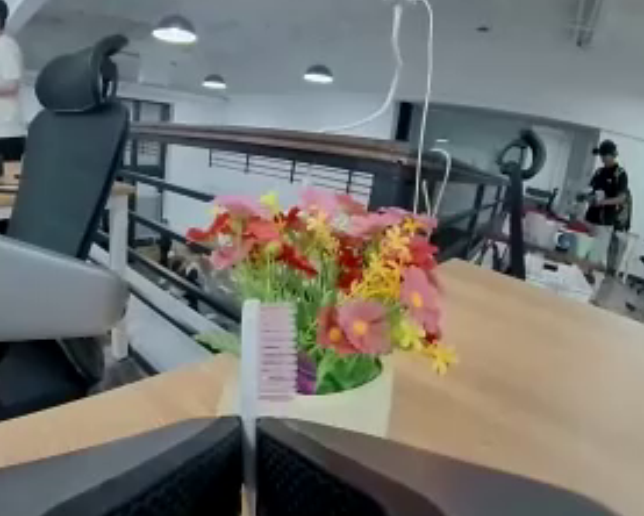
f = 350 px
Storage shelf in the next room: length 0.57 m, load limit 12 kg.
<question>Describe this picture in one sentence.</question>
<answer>A gripper holds a toothbrush in front of a pot of colourful flowers on a wooden table, with an office chair, railings and people in the background.</answer>
<question>At what distance from the camera does point 15,307 appear in millimeters? Answer in a sentence.</question>
<answer>From the viewpoint of this photo, point 15,307 is 71 millimetres away.</answer>
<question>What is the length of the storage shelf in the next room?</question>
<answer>0.57 m</answer>
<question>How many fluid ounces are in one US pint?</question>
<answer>There are 16 US fluid ounces in one US pint.</answer>
<question>For this image, is the camera closer to point 335,217 or not, when compared with the pink-and-white toothbrush at 268,366?</question>
<answer>No.</answer>
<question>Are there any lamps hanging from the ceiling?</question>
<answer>Yes, there are.</answer>
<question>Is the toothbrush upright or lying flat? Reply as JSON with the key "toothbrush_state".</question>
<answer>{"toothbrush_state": "upright"}</answer>
<question>Point 98,63 vs point 428,438, which is nearer the lens? Tell me briefly.</question>
<answer>Depth-wise, of point 98,63 and point 428,438, the nearer is point 428,438.</answer>
